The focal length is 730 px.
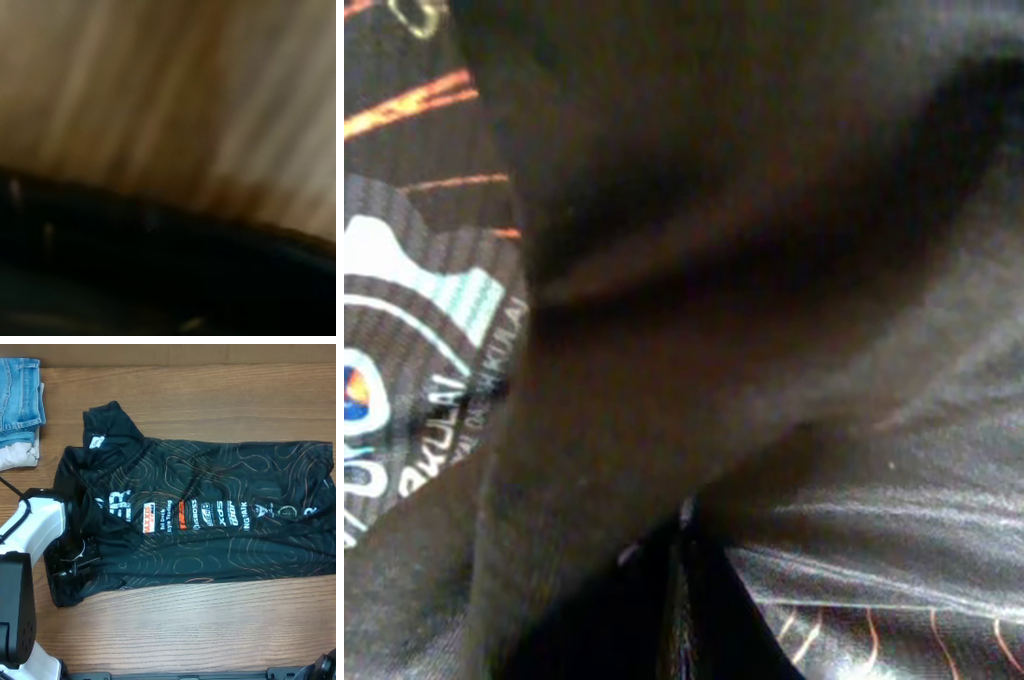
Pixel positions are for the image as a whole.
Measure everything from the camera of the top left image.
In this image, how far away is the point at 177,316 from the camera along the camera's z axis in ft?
0.293

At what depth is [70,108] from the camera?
2.87 inches

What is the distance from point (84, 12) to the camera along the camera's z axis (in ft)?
0.217

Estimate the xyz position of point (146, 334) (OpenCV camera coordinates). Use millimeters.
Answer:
(-2, 21, 92)

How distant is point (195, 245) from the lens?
0.081 metres

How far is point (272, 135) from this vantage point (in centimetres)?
7.3

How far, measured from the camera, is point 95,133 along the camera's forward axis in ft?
0.245

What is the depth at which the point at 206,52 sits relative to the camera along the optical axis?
0.068 meters

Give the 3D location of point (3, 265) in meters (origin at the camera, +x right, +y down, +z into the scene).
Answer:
(-0.019, 0.011, 0.086)

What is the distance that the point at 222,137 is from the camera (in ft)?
0.242

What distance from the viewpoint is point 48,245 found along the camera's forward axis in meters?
0.083

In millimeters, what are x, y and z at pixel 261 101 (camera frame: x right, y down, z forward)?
(9, -7, 71)
